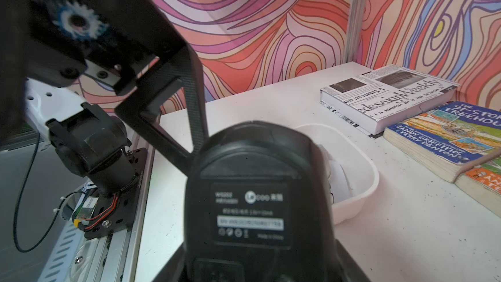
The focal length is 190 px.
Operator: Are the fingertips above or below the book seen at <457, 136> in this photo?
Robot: In the photo, the fingertips are below the book seen at <457, 136>.
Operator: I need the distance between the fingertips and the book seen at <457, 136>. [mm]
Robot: The gap is 421mm.
